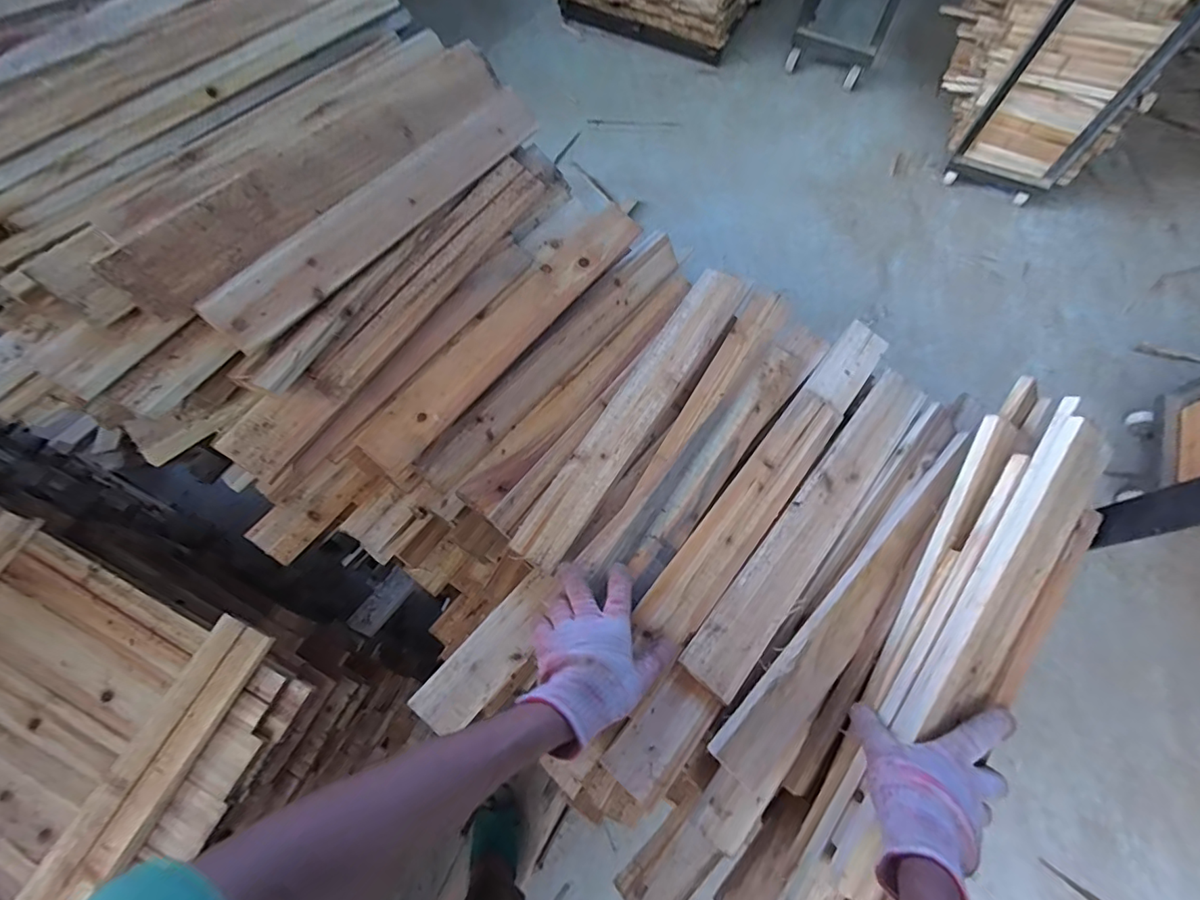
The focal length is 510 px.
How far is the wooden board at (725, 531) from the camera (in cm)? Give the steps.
Edge pixels: (828, 404), (656, 632)
True span: about 33.0 cm
Span in pixels = sqrt((828 - 656)^2 + (632 - 404)^2) = 286 px
Distance from the camera = focal length * true span / span in pixels = 510 * 33.0 / 286 = 58.8 cm
